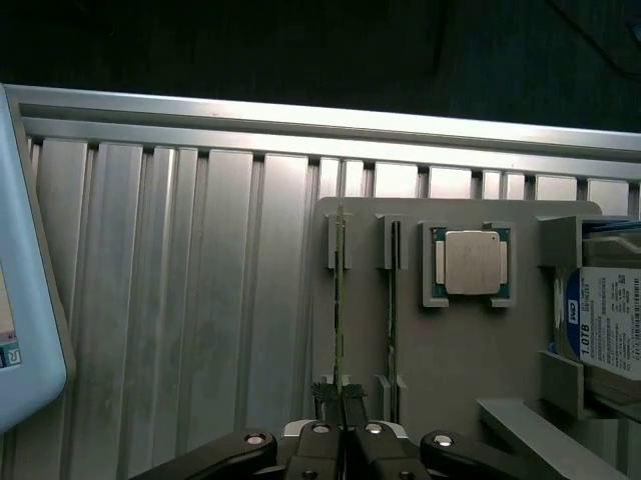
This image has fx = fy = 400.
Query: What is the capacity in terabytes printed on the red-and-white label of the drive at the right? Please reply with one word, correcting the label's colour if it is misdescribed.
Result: Blue-and-white
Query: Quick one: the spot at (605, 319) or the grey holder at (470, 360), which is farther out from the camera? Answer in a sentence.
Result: Measured from the camera, the farther of the grey holder at (470, 360) and the spot at (605, 319) is the grey holder.
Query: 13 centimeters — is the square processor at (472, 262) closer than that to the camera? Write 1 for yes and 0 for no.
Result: 0
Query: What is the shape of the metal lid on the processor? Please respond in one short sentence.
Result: The metal lid is roughly square with rounded corners.
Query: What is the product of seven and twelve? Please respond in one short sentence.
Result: The product of seven and twelve is eighty-four.
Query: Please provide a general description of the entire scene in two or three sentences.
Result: A grey fixture rests on a ribbed metal surface and holds computer components, including two upright thin boards, a processor and labelled drive hardware. Black gripper fingers extend from the bottom edge towards one of the boards. A light blue object with a grey edge is partly visible at the left, and the area beyond the surface is dark.
